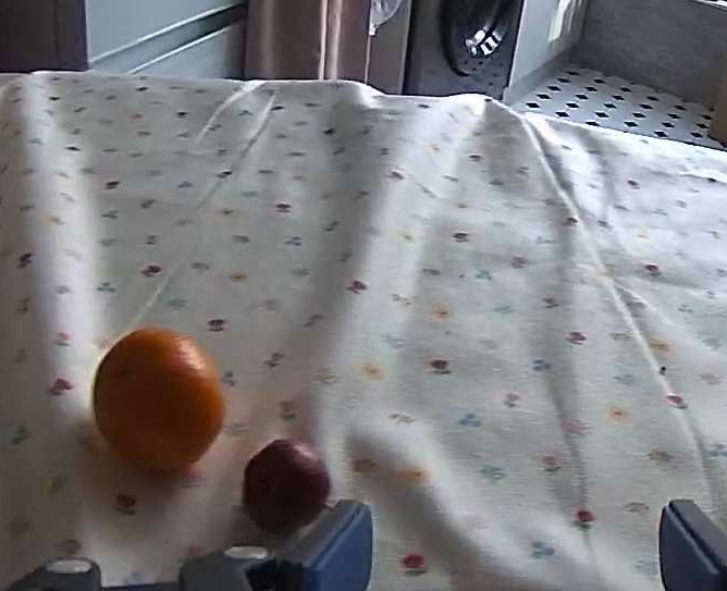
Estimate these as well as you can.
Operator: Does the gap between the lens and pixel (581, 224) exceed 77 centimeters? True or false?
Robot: False.
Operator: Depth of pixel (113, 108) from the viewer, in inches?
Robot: Around 17.8 inches.
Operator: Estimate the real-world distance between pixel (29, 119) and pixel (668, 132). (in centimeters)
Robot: Around 222.6 centimeters.
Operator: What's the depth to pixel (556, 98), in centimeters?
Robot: Around 238.6 centimeters.
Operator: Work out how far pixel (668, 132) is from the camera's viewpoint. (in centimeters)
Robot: Around 230.4 centimeters.
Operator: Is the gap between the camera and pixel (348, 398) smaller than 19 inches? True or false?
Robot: True.
